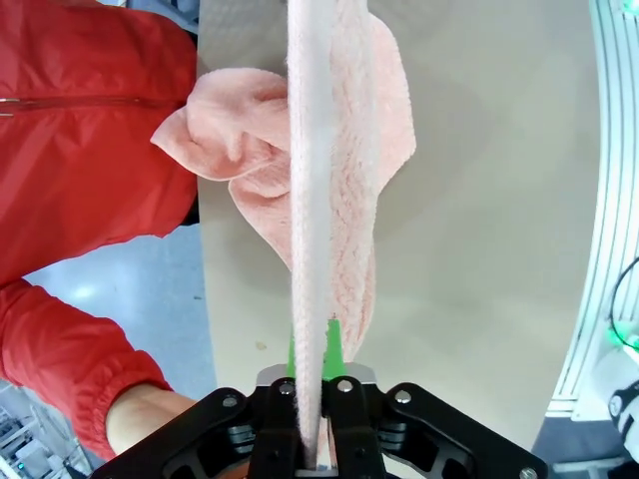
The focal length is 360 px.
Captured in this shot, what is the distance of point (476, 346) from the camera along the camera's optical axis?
1.593 feet

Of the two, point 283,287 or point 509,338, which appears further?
point 283,287

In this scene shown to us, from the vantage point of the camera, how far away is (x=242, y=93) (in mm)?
412

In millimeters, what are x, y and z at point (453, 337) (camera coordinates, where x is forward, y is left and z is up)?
(494, -197, -136)

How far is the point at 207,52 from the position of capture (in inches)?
19.78

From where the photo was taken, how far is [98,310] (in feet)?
6.700

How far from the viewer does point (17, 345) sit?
0.294m

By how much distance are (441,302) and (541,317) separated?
0.507 feet

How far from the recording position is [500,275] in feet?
1.485

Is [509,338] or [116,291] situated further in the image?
[116,291]

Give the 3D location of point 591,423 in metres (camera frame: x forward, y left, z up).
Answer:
(1.455, -1.555, -1.018)

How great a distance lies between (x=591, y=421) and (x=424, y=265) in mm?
1962

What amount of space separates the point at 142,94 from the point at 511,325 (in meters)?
0.606

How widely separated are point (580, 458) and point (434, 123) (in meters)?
2.339

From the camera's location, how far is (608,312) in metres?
0.530

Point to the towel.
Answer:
(310, 199)

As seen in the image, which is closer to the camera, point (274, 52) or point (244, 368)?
point (274, 52)

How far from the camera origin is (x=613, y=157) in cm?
47.3
